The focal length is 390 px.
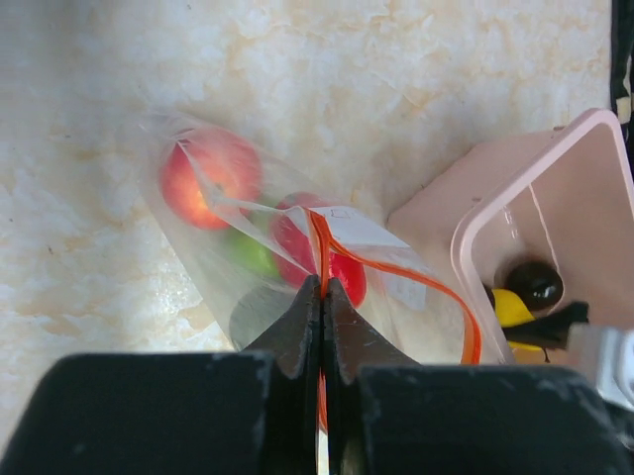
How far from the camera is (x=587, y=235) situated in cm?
44.3

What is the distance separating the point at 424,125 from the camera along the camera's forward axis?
43.5 cm

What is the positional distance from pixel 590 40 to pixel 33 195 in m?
0.676

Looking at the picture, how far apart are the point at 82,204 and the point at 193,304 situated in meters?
0.127

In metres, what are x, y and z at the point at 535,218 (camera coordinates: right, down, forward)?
(0.268, -0.025, 0.483)

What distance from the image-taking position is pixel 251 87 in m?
0.350

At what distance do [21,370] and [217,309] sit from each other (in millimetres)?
162

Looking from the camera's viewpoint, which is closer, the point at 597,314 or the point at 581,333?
the point at 581,333

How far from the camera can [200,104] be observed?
1.098 ft

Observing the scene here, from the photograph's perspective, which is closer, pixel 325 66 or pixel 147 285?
pixel 147 285

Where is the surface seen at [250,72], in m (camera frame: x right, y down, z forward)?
(-0.065, -0.149, 0.347)

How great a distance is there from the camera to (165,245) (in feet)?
1.128

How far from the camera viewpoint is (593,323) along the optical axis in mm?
472

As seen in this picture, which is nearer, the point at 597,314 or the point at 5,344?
the point at 5,344

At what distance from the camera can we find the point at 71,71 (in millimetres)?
293

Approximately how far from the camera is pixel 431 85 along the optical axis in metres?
0.430

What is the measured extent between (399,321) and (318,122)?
0.252 meters
